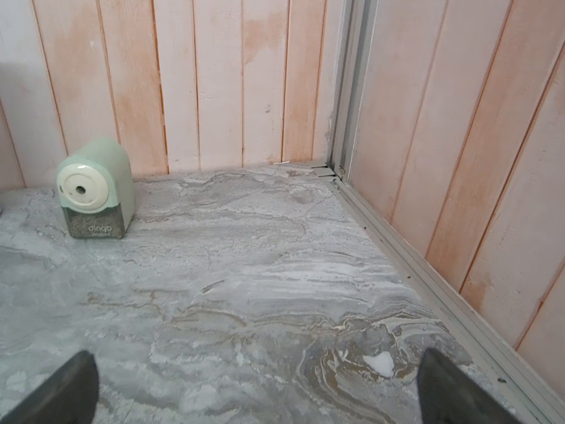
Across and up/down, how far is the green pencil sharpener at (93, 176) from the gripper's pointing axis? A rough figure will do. Left by 0.16 m / down by 0.05 m.
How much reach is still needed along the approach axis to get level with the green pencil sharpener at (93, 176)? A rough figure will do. 0.22 m.
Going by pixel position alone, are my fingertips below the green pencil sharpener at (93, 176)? Yes.
